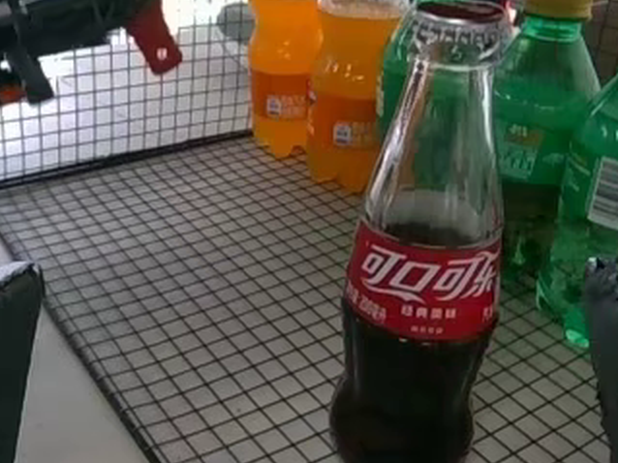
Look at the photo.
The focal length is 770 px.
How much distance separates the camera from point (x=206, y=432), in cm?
33.2 centimetres.
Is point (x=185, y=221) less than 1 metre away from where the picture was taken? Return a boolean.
True
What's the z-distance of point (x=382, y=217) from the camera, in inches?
10.3 inches.
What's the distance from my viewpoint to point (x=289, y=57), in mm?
522 millimetres.
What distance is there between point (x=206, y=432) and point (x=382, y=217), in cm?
13.5 centimetres.
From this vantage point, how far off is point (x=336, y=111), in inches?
19.9 inches.
